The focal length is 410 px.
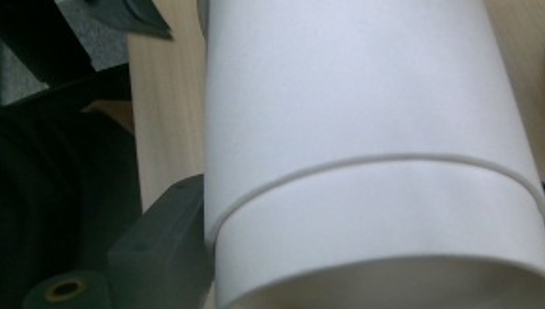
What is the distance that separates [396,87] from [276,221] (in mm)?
26

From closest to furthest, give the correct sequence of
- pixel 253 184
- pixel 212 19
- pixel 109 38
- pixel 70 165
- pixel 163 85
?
pixel 253 184
pixel 212 19
pixel 163 85
pixel 70 165
pixel 109 38

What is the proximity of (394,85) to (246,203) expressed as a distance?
0.028 m

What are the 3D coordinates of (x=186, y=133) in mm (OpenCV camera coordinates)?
(-43, -10, 212)

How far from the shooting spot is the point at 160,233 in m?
0.066

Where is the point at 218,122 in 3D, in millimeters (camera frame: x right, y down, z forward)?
(-9, -6, 74)

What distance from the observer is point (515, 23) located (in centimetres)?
19.0

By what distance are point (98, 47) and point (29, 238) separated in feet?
3.176

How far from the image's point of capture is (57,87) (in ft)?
1.475

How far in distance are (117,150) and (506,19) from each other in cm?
25.9

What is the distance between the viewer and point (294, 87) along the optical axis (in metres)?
0.063

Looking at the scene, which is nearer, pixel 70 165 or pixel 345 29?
pixel 345 29

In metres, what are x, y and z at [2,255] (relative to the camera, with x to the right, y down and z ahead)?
(-0.146, 0.056, 0.237)

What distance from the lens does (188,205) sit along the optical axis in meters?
0.074

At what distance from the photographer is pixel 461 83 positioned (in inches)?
2.45

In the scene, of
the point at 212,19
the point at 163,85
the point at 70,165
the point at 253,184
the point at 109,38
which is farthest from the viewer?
the point at 109,38

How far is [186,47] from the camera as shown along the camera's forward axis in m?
0.235

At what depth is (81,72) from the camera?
482 mm

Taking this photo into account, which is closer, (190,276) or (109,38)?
(190,276)

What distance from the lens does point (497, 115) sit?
2.49 inches

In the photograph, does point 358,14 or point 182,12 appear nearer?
point 358,14

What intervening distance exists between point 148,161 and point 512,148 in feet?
0.588
